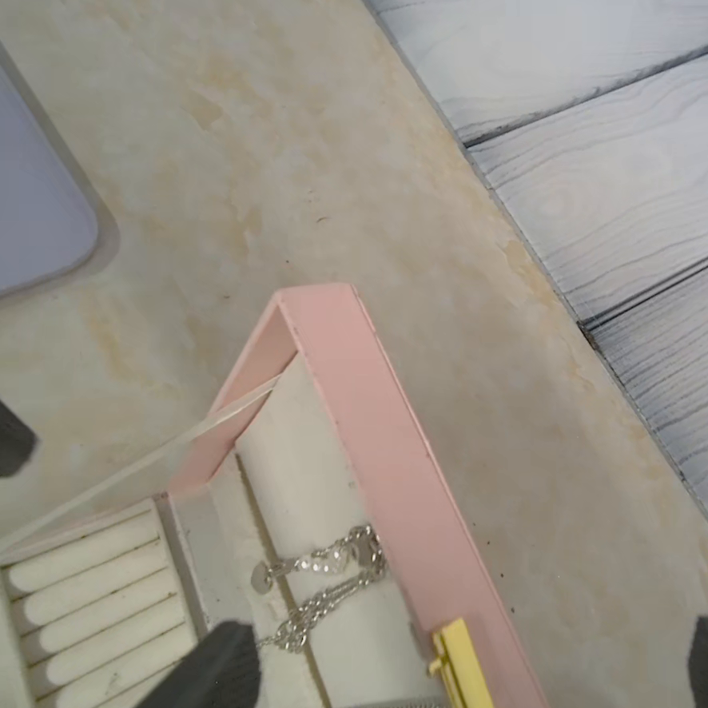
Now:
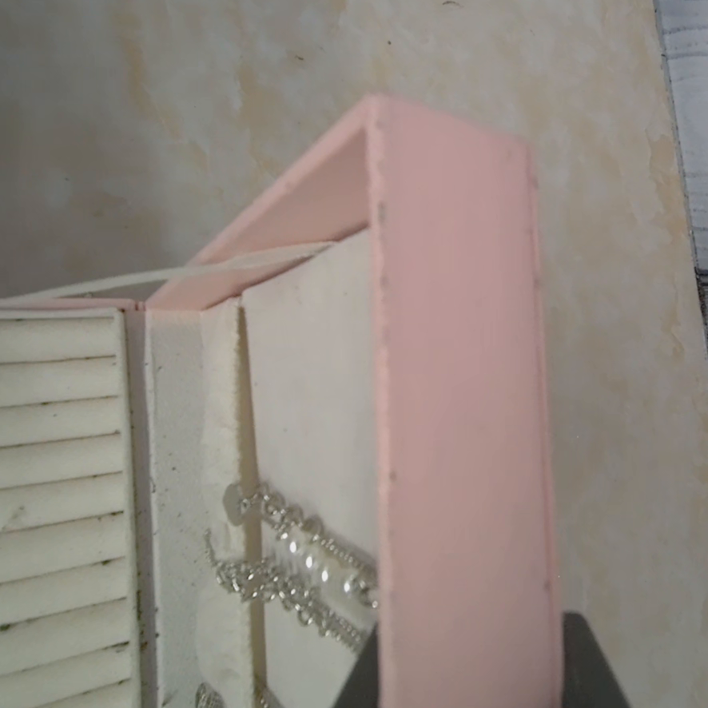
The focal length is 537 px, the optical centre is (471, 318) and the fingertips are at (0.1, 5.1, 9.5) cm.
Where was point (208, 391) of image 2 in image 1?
[234, 527]
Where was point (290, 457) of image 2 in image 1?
[295, 528]
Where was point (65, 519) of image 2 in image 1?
[150, 673]
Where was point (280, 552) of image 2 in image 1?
[308, 584]
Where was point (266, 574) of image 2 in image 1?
[304, 613]
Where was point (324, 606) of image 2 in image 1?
[344, 581]
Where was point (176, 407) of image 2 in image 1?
[208, 554]
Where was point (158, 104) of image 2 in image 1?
[135, 367]
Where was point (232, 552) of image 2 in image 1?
[278, 621]
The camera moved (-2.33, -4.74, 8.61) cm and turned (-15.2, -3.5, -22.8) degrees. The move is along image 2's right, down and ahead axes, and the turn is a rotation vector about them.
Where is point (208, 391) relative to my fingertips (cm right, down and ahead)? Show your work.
Match in image 1: (234, 527)
Lens distortion: small, but non-square pixels can throw off triangulation
Estimated depth ≈ 19.0 cm
Right of the camera ≈ -9.3 cm
Down from the camera ≈ 2.4 cm
Offset = (right, down, depth) − fingertips = (-9.3, 2.4, 19.0) − (0.1, 5.1, 9.5) = (-9.4, -2.7, 9.5) cm
Would the fingertips close on that exact spot? no
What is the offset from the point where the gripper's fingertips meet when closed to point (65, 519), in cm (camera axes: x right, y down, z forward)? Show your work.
Match in image 1: (150, 673)
Lens distortion: small, but non-square pixels can throw off triangulation
Estimated depth ≈ 18.4 cm
Right of the camera ≈ -14.0 cm
Down from the camera ≈ 6.4 cm
Offset = (right, down, depth) − fingertips = (-14.0, 6.4, 18.4) − (0.1, 5.1, 9.5) = (-14.1, 1.3, 8.9) cm
Would the fingertips close on that exact spot? no
